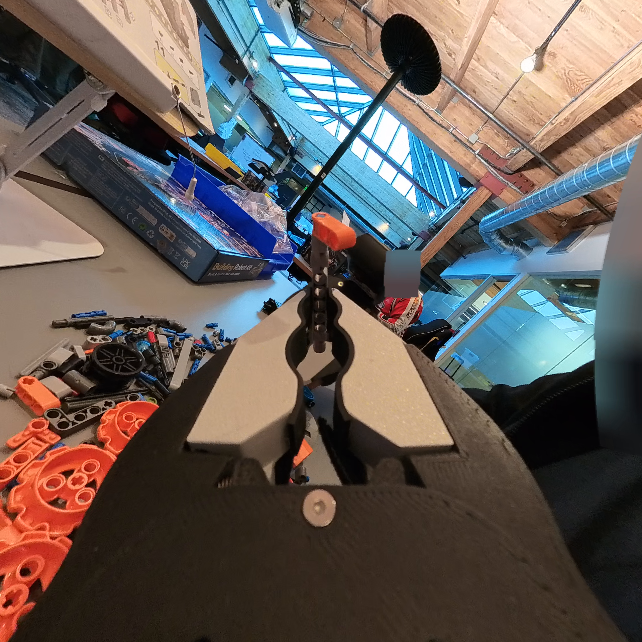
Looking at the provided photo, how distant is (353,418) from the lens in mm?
69

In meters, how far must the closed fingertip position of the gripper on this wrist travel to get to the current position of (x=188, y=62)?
0.320

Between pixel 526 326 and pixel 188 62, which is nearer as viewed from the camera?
pixel 188 62

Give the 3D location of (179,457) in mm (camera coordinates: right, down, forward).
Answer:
(-32, 31, 61)

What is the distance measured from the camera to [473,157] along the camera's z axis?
3783 millimetres

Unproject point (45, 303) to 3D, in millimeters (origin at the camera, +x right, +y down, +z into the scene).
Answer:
(-203, -13, 198)

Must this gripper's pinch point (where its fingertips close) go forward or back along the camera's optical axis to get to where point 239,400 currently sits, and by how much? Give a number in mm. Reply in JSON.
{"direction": "back", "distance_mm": 77}

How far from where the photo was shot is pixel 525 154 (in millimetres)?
3253

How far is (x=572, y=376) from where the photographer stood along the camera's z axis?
0.318 meters

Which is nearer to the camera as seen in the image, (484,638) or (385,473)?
(484,638)

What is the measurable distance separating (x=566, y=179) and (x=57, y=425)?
352.9cm

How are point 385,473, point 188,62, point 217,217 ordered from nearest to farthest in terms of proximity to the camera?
point 385,473 < point 188,62 < point 217,217

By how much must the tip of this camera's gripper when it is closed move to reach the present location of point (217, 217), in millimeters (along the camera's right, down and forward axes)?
(-213, -197, 401)

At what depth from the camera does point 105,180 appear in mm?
374

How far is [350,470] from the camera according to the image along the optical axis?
11.24 inches

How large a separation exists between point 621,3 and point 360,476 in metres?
3.601

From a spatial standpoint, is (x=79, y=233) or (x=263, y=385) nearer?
(x=263, y=385)

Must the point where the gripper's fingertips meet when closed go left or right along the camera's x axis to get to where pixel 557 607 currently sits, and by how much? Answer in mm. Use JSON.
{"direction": "right", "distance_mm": 34}

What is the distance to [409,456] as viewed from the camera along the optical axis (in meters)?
0.062

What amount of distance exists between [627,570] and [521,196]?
4.687m

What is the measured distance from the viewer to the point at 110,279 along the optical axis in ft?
0.884

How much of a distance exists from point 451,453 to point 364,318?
5.8 centimetres

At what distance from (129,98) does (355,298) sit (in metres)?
0.257

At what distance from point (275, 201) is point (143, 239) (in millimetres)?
4997

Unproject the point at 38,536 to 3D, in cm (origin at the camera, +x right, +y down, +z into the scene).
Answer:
(-10.9, 8.3, 10.4)

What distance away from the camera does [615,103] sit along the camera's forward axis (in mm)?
2404

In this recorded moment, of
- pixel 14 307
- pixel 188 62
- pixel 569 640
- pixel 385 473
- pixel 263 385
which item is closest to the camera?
pixel 569 640
